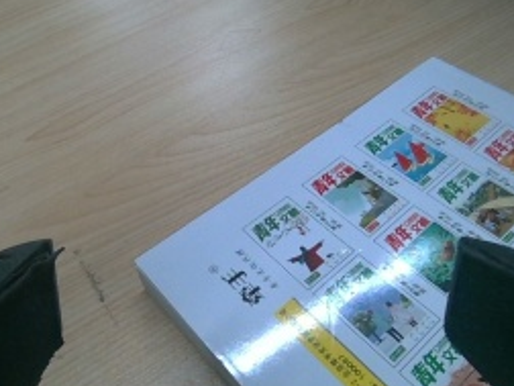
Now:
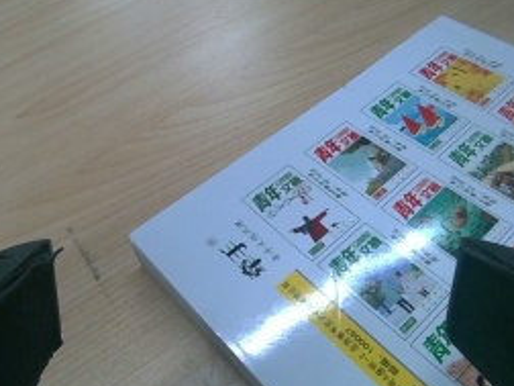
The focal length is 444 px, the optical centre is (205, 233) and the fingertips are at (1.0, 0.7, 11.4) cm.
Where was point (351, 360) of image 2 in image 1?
out of view
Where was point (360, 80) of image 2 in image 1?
[355, 116]
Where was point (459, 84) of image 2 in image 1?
[448, 124]
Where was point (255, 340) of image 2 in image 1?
[254, 363]
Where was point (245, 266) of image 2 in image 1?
[245, 293]
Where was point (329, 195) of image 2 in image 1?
[325, 226]
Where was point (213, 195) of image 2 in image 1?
[215, 223]
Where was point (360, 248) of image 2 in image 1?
[353, 278]
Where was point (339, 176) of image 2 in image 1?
[334, 209]
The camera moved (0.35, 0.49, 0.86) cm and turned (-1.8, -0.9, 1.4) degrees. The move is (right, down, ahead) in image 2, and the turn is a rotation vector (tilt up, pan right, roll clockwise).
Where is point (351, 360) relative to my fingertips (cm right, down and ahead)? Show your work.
Same point in image 1: out of view, so can't triangulate
Estimated depth ≈ 12.8 cm
Right of the camera = (x - centre x) × depth / focal length = (351 - 205) × 12.8 / 444 = 4.2 cm
Down from the camera = (y - centre y) × depth / focal length = (360 - 233) × 12.8 / 444 = 3.7 cm
Offset = (right, down, depth) - fingertips = (4.2, 3.7, 12.8) - (1.0, 0.7, 11.4) = (3.2, 3.0, 1.4) cm
Between the fingers? no
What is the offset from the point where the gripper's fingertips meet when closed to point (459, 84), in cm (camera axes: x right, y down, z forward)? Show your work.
Same point in image 1: (448, 124)
Lens distortion: small
With the camera's turn undone = (448, 124) rotated by (1.8, 0.9, -1.4) degrees = (456, 102)
Shift in y = 102 - 84 = 18 px
Pixels from centre = 102 - 233 = -131 px
Depth = (focal length × move down - pixels from centre × move ahead) / shift = (444 × 0.49 - (-131) × 0.86) / 18 = (217.56 - (-112.66)) / 18 = 330.22 / 18 = 18.3 cm
Right of the camera ≈ 10.6 cm
Down from the camera ≈ -6.2 cm
Offset = (right, down, depth) - fingertips = (10.6, -6.2, 18.3) - (1.0, 0.7, 11.4) = (9.6, -6.9, 6.9) cm
Between the fingers? no
